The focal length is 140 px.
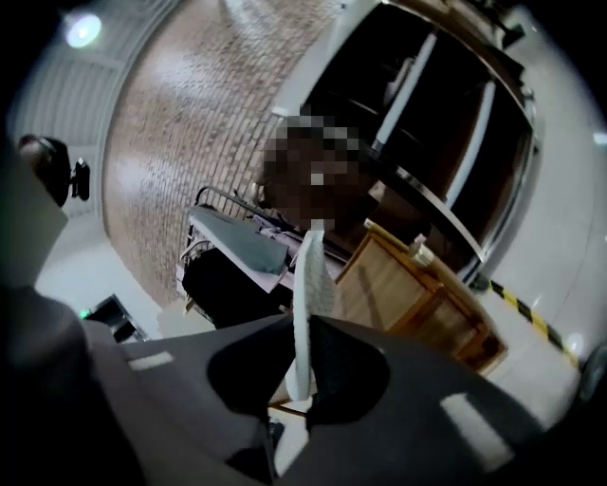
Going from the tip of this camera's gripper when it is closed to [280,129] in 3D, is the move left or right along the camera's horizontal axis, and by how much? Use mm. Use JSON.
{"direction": "left", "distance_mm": 67}

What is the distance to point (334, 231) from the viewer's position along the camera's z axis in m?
0.493

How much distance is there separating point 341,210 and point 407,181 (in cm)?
20.9

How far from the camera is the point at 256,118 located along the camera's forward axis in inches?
29.04

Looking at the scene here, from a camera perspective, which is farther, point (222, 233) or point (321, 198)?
point (222, 233)

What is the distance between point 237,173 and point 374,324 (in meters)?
1.071

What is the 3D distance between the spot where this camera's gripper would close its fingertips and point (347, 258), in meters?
0.534

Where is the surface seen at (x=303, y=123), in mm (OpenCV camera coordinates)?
(-6, -340, 342)

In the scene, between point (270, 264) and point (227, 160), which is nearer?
point (270, 264)

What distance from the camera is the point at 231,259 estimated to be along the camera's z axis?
0.527 m

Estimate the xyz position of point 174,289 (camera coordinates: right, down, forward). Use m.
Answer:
(-1.716, 0.628, 1.454)

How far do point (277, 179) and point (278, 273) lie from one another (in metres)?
0.317

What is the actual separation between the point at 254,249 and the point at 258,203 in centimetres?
16.9

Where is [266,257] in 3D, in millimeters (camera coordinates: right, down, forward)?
(-132, 53, 485)

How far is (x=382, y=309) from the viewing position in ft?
0.634

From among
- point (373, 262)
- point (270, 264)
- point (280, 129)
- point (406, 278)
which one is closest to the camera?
point (406, 278)

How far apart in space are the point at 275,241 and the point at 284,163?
0.260 m

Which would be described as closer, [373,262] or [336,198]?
[373,262]

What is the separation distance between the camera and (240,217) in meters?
0.973

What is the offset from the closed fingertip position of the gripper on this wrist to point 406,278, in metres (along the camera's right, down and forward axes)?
(0.155, 0.000, 0.074)

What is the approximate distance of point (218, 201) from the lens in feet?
3.149

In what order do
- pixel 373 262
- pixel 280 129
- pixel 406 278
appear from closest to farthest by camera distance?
pixel 406 278
pixel 373 262
pixel 280 129

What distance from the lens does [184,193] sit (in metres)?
0.984

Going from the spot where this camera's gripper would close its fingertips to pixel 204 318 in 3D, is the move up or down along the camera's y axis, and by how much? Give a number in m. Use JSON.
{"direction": "down", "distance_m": 0.901}

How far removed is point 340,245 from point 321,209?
160 millimetres

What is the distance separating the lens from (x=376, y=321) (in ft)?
0.628

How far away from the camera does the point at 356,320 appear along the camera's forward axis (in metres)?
0.245
